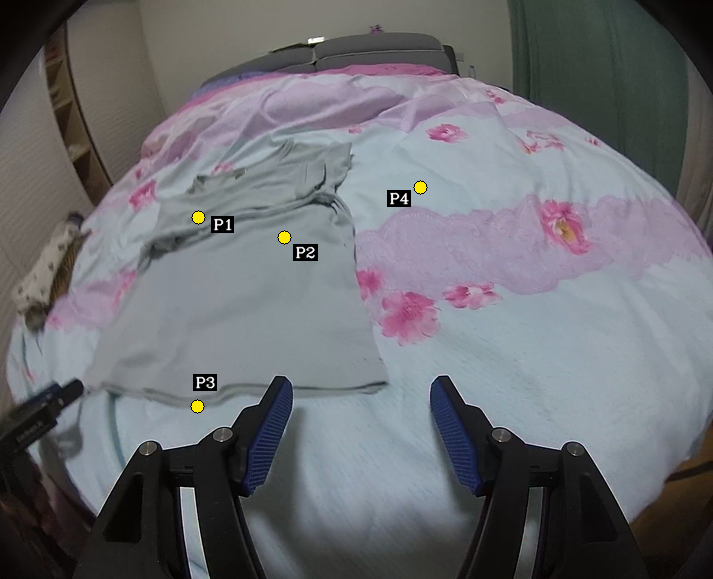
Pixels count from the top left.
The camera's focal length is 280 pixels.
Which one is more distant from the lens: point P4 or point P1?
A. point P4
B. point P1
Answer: B
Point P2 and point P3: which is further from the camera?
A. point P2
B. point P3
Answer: A
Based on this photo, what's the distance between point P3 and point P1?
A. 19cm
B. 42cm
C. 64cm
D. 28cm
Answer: D
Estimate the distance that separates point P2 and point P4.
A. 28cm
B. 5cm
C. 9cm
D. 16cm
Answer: D
